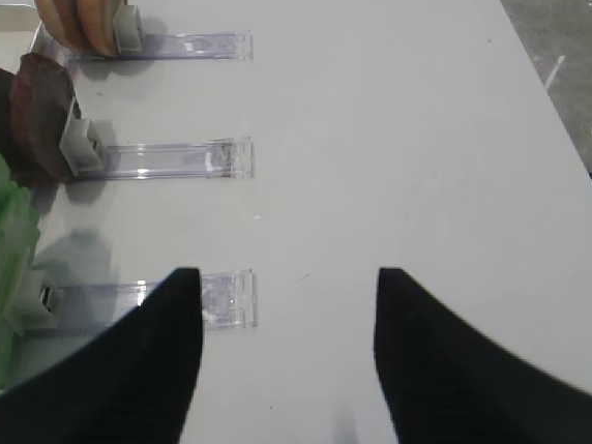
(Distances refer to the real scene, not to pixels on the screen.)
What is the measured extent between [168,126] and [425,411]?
1.264 feet

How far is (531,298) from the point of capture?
35.3 centimetres

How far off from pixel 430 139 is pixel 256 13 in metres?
0.24

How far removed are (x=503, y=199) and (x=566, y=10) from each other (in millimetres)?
1965

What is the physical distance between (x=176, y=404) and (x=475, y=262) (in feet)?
1.00

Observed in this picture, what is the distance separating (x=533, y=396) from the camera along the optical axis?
0.07 meters

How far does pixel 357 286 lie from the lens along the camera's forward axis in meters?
0.35

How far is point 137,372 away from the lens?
0.08 m

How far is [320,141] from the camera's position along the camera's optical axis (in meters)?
0.43

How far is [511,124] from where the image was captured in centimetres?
44.3

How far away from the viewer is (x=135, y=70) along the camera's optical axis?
47.0 centimetres

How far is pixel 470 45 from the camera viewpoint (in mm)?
504

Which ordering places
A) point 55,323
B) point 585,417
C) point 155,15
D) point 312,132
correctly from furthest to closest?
1. point 155,15
2. point 312,132
3. point 55,323
4. point 585,417

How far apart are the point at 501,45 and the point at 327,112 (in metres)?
0.20

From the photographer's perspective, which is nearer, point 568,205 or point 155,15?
point 568,205

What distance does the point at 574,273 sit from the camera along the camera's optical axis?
36.4 centimetres

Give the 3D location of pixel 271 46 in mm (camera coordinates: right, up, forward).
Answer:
(-24, 175, 496)

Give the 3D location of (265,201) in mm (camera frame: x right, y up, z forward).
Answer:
(-24, 16, 391)

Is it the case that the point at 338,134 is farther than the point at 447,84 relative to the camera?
No

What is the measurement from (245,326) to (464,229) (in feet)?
0.58

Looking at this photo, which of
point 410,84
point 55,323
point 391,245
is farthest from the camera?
point 410,84

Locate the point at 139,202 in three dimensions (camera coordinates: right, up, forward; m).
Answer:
(-0.121, 0.015, 0.388)

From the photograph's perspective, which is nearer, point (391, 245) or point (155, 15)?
point (391, 245)
